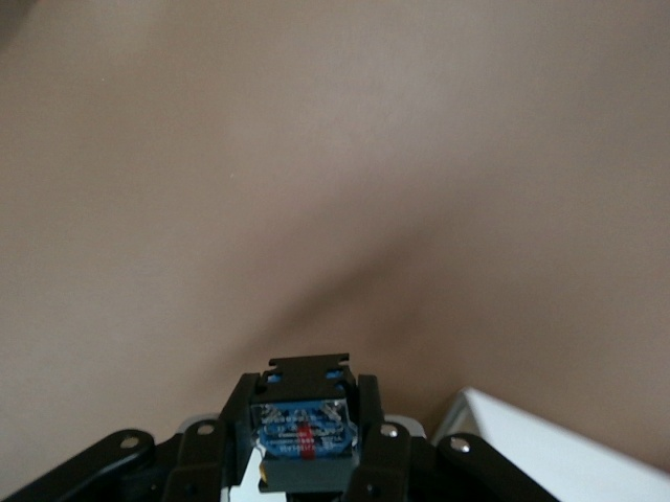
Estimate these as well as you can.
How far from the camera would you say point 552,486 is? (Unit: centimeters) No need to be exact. 31
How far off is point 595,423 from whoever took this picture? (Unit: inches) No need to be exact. 17
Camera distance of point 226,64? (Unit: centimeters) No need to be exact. 38
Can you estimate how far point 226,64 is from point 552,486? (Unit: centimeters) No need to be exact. 46
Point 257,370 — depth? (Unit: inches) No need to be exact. 18
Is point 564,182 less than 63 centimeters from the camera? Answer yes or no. Yes
